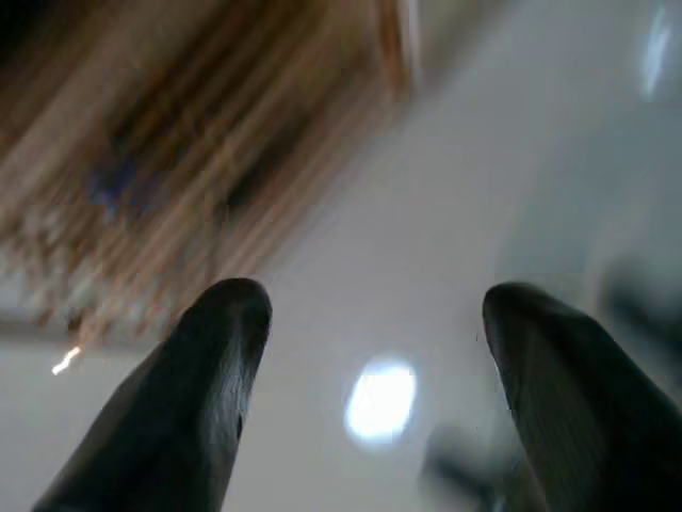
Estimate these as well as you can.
measured depth of the surface at <104, 296> = 21.1 in
camera-to-surface at <377, 197> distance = 31.9 in
the surface at <508, 18>/the surface at <201, 356> closer to camera = the surface at <201, 356>
camera proximity the surface at <116, 398> vs the surface at <575, 86> = the surface at <116, 398>
depth of the surface at <125, 288> = 22.0 in
